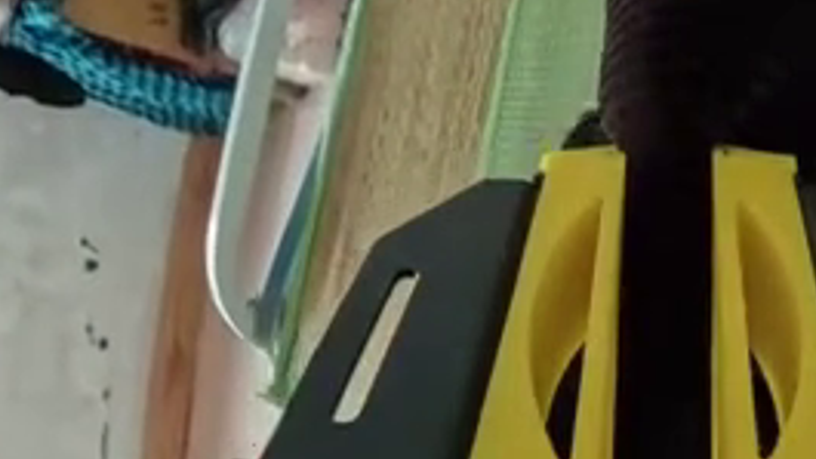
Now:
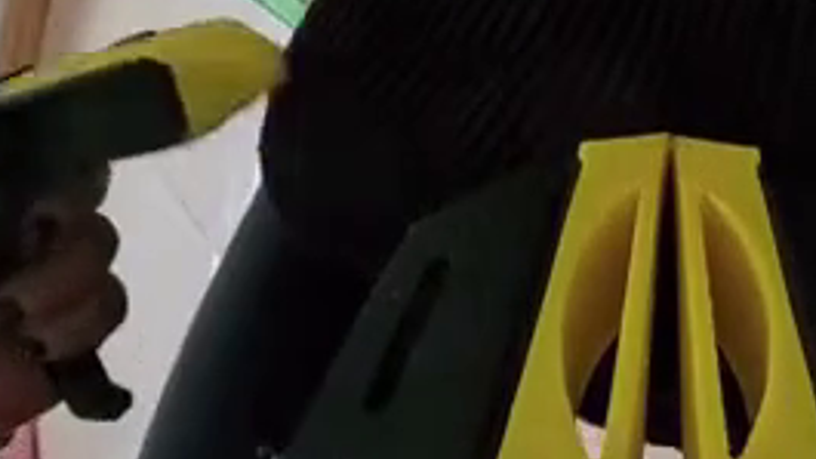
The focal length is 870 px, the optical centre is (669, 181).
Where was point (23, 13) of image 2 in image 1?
[160, 458]
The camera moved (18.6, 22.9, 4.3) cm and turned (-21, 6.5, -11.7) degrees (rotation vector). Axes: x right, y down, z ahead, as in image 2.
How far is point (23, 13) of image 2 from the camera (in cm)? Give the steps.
Same point in image 1: (160, 458)
Lens distortion: too large to triangulate
Depth by eye ≈ 380.8 cm
